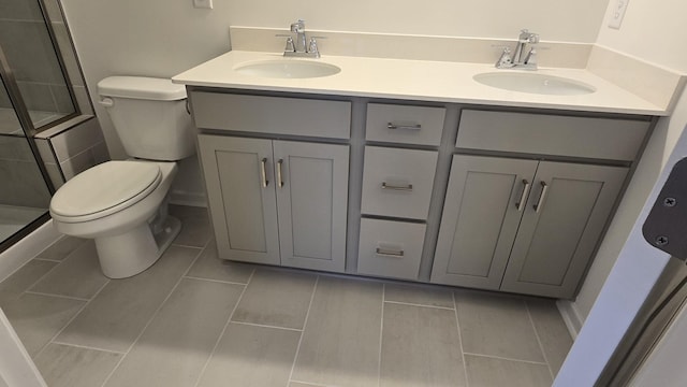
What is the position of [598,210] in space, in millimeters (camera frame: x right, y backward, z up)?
(897, -1327, -59)

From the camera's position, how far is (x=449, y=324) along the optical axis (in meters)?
1.52

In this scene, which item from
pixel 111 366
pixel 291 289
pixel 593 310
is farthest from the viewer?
pixel 291 289

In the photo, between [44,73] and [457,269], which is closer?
[457,269]

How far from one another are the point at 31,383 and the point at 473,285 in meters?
1.42

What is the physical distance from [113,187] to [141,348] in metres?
0.66

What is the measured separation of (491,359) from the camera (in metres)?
1.38

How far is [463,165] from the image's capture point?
1324 millimetres

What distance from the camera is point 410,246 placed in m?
1.52

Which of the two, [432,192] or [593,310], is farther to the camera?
[432,192]

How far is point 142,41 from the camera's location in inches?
71.8

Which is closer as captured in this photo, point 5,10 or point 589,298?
point 589,298

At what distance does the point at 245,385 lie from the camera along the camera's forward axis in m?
1.27

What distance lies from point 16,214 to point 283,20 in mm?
1699

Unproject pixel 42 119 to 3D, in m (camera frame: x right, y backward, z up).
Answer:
(-1.53, -1.92, 0.37)

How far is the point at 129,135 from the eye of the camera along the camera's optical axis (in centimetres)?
180

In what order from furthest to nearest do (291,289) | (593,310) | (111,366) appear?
1. (291,289)
2. (111,366)
3. (593,310)

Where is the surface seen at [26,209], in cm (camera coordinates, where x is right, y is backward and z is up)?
(-167, -199, -8)

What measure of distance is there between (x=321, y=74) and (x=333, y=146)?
0.44 m

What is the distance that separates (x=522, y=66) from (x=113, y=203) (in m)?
1.74

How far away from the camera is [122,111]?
175cm

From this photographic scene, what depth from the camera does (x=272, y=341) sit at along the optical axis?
56.1 inches

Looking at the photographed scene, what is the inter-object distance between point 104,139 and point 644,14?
251cm
